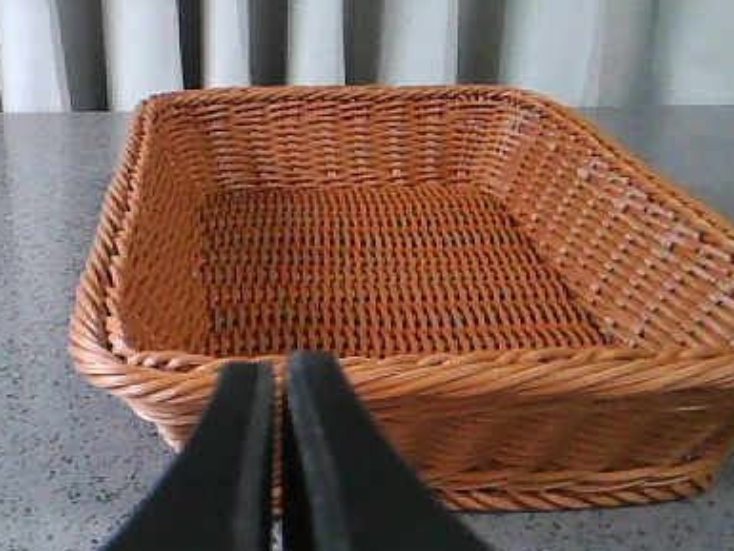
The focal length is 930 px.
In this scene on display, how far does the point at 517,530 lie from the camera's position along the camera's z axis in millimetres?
315

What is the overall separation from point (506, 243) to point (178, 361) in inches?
10.67

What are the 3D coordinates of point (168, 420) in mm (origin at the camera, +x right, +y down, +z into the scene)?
(-57, 42, 272)

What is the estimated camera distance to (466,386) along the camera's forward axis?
262mm

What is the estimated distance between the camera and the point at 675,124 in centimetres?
76.8

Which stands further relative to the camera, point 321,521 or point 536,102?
point 536,102

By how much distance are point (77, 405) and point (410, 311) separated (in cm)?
15.1

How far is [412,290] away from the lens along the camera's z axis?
445mm

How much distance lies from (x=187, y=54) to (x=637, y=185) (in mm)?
455

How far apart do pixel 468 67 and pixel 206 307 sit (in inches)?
18.23

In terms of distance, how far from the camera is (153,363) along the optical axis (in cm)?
26.5

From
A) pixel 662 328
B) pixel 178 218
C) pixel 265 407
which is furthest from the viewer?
pixel 178 218

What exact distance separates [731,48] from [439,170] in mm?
379

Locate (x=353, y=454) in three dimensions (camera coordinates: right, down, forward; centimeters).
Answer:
(-0.1, 1.7, 8.9)

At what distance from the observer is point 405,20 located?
76.7 cm

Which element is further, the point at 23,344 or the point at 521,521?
the point at 23,344

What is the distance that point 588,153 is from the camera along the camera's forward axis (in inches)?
18.68

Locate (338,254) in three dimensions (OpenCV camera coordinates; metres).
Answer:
(-0.015, -0.011, 0.480)

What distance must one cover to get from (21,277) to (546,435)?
0.289 m

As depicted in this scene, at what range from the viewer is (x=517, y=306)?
1.435 ft

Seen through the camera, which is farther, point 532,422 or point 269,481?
point 532,422

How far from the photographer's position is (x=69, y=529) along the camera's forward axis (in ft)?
0.996

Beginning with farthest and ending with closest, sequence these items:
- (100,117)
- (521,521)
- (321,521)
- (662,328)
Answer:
(100,117) > (662,328) > (521,521) > (321,521)
